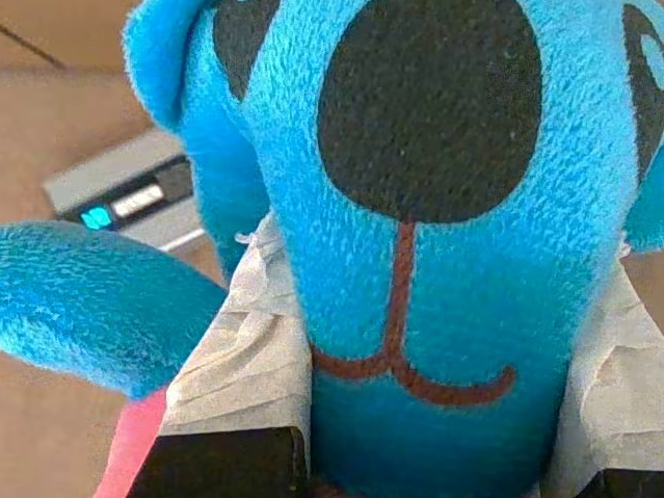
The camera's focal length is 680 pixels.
Input: How far is the surface at <120, 189> from where the picture was taken?
A. 215 centimetres B. 57 centimetres C. 111 centimetres
Output: B. 57 centimetres
Input: Which object, the surface at <29, 396> or the surface at <108, 14>, has more distance to the camera?
A. the surface at <29, 396> B. the surface at <108, 14>
Output: A. the surface at <29, 396>
Input: how far away is the surface at <29, 396> from the surface at <120, 189>
A. 9 centimetres B. 21 centimetres C. 32 centimetres D. 14 centimetres
Output: B. 21 centimetres
Input: What distance separates the surface at <662, 274> from the camera?
A. 91 centimetres B. 57 centimetres
Output: B. 57 centimetres
